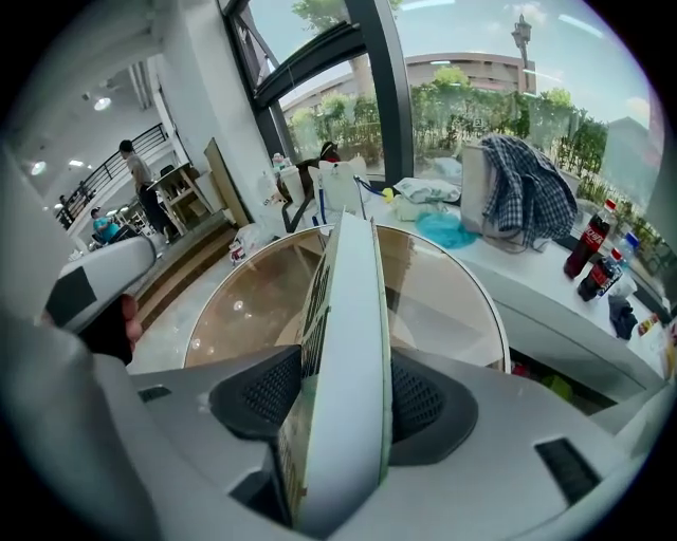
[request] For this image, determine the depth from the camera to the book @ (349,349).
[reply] about 7.6 cm
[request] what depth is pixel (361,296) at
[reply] about 9.6 cm
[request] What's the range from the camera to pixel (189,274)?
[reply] about 120.3 cm
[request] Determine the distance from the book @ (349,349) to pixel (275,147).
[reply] about 133.3 cm
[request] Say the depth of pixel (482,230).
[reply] about 34.0 cm
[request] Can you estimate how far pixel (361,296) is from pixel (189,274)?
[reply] about 179.8 cm
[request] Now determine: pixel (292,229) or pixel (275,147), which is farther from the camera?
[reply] pixel (275,147)
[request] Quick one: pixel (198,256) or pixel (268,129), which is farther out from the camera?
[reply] pixel (198,256)
